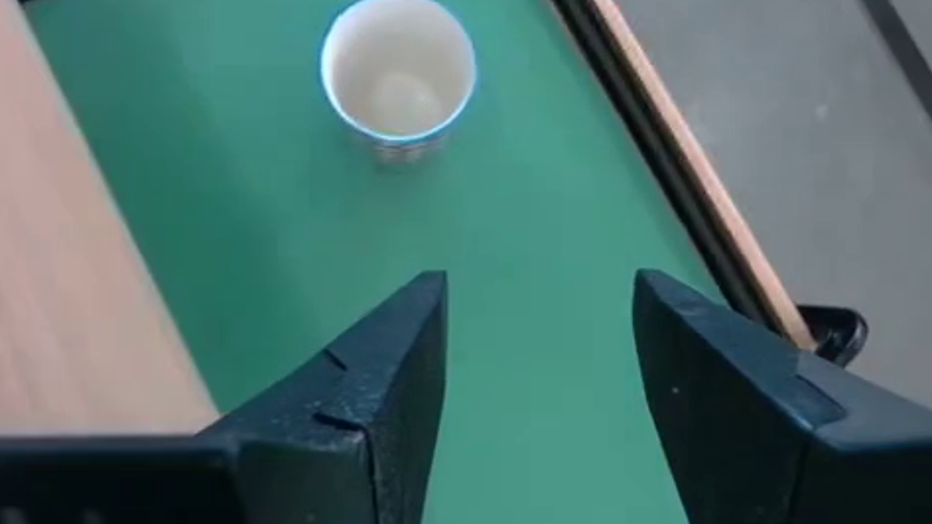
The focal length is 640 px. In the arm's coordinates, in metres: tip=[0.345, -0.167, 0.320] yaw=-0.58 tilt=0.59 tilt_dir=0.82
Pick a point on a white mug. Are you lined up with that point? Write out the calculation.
White mug: pixel (395, 69)
Going straight down, the gripper lands at: (459, 337)
Offset right in the picture: about -0.047 m
Offset up in the picture: about 0.176 m
Picture right, in the arm's axes = (cos(yaw), sin(yaw)) = (cos(-0.58), sin(-0.58)) = (0.836, -0.548)
Picture up, in the arm's axes = (-sin(yaw), cos(yaw)) = (0.548, 0.836)
Move = offset right * picture right + offset up * picture up = -0.047 * (0.836, -0.548) + 0.176 * (0.548, 0.836) = (0.057, 0.173) m
New position = tip + move = (0.345, -0.167) + (0.057, 0.173) = (0.402, 0.006) m
Length of the move = sqrt(0.057^2 + 0.173^2) = 0.182 m
Lined up (within 0.02 m)? 0.182 >= 0.02, so no
